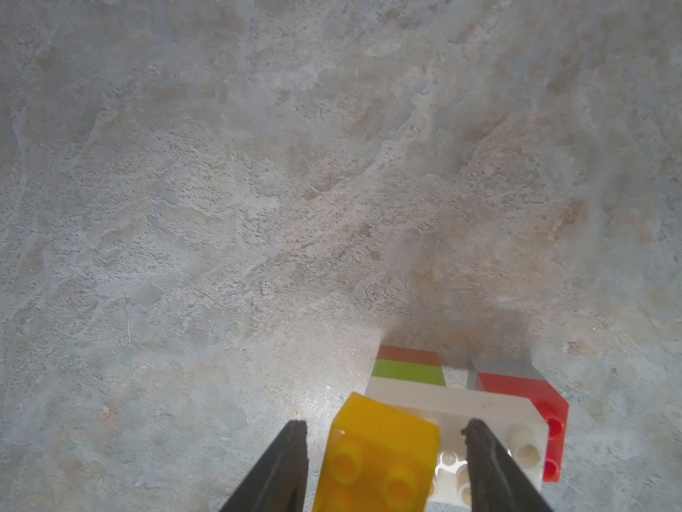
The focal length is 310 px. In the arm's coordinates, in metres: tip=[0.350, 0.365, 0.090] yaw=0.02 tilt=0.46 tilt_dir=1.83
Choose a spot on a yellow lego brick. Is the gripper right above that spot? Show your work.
Yellow lego brick: pixel (365, 463)
Going straight down, the gripper lands at: (385, 433)
Gap right in the image ≈ -0.002 m
Gap up in the image ≈ 0.006 m (measured parallel to the ground, though from here the point appears below the landing spot)
Image right, in the arm's axes = (cos(yaw), sin(yaw)) = (cos(0.02), sin(0.02)) = (1.000, 0.020)
Image up, in the arm's axes = (-sin(yaw), cos(yaw)) = (-0.020, 1.000)
Move = gap right * image right + gap up * image up = -0.002 * (1.000, 0.020) + 0.006 * (-0.020, 1.000) = (-0.002, 0.006) m
Target = tip + move = (0.350, 0.365) + (-0.002, 0.006) = (0.348, 0.371) m
Length of the move = sqrt((-0.002)^2 + 0.006^2) = 0.006 m
Lined up (within 0.02 m)? 0.006 < 0.02, so yes
